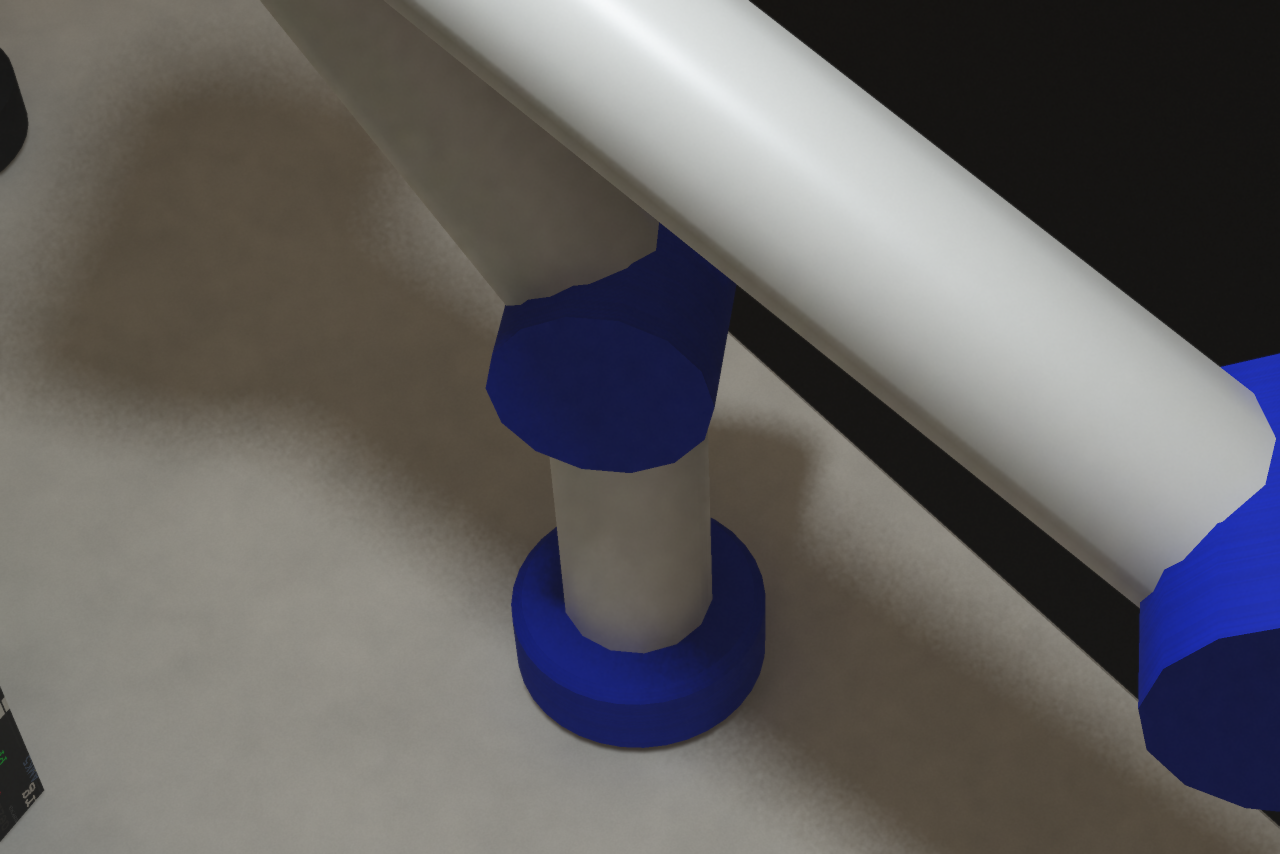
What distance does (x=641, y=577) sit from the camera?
31.10 inches

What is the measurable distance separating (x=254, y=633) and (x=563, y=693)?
132 millimetres

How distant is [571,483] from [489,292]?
0.244 m

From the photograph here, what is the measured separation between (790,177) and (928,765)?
365 mm

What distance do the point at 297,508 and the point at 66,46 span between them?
32.0 centimetres

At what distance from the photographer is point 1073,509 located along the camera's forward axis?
511mm

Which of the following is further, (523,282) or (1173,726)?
(523,282)

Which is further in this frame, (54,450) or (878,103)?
(54,450)

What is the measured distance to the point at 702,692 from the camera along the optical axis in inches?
32.20

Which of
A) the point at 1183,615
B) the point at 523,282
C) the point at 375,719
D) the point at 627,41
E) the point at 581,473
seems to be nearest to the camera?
the point at 1183,615

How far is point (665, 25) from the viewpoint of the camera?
524 millimetres

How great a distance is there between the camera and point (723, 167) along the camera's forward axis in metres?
0.521

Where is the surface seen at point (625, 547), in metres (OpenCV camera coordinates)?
(-0.005, 0.040, 0.778)

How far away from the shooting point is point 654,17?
1.721ft

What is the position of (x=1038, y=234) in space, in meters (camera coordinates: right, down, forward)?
(0.089, -0.043, 0.522)

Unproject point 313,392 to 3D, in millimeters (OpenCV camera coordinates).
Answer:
(-134, -14, 958)

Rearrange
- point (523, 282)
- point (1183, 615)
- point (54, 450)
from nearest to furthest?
point (1183, 615)
point (523, 282)
point (54, 450)

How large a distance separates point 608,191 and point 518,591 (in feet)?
0.683

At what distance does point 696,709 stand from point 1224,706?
34.8 cm

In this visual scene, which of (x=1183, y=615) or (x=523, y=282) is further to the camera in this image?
(x=523, y=282)

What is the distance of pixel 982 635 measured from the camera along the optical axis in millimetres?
865

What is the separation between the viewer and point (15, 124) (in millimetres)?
1050

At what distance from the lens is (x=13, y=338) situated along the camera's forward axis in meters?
0.986
